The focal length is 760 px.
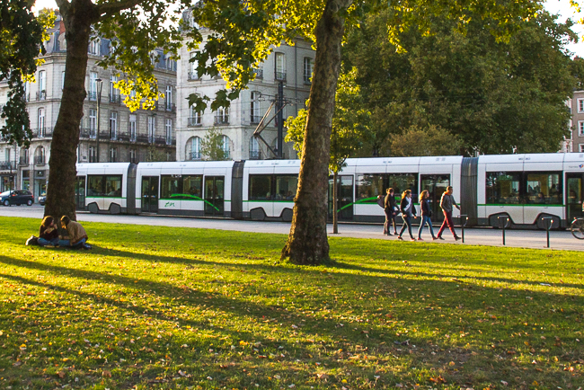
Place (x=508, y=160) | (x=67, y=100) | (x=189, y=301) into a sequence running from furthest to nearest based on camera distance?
1. (x=508, y=160)
2. (x=67, y=100)
3. (x=189, y=301)

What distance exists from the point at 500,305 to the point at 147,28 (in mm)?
13081

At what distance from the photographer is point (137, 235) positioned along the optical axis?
22.9 meters

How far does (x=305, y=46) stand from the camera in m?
65.7

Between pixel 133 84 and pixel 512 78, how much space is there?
3153cm

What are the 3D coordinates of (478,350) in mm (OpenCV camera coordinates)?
(1754, 1469, 7535)

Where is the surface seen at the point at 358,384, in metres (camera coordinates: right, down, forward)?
(0.51, 1.48, 6.18)

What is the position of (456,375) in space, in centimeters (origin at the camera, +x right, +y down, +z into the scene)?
(135, 149, 659)

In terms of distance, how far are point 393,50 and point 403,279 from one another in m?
35.5

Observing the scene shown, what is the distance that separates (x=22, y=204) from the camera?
6222cm

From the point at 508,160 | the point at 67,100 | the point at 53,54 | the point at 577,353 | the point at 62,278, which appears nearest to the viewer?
the point at 577,353

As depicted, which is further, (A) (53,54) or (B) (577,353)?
(A) (53,54)

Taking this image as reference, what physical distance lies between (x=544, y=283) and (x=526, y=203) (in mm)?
20433

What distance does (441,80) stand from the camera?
4837 centimetres

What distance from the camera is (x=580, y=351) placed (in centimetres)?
760

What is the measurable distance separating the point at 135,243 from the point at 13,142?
20.5 ft

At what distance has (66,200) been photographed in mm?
17578

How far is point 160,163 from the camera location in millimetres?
42398

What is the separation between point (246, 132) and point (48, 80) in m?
21.0

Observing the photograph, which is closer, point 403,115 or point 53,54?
point 403,115

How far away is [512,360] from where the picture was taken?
281 inches

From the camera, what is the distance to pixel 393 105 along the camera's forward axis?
47.3 meters

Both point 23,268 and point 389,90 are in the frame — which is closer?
point 23,268
